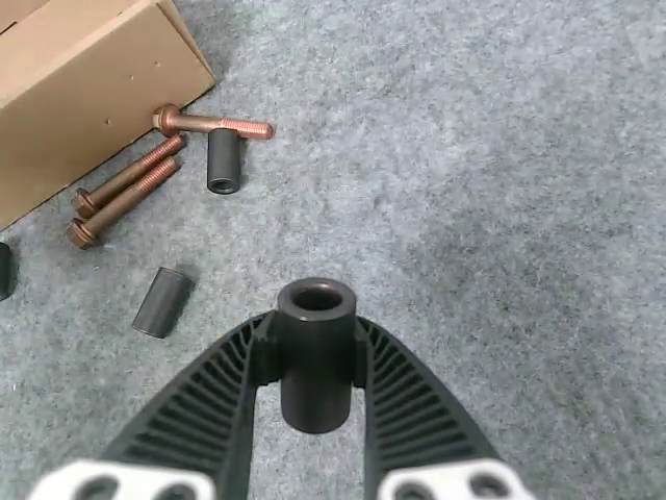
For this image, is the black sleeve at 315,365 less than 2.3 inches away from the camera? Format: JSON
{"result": false}
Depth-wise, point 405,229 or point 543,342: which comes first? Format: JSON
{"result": "point 543,342"}
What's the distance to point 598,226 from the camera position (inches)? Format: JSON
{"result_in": 8.2}
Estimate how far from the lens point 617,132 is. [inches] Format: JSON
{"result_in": 8.6}
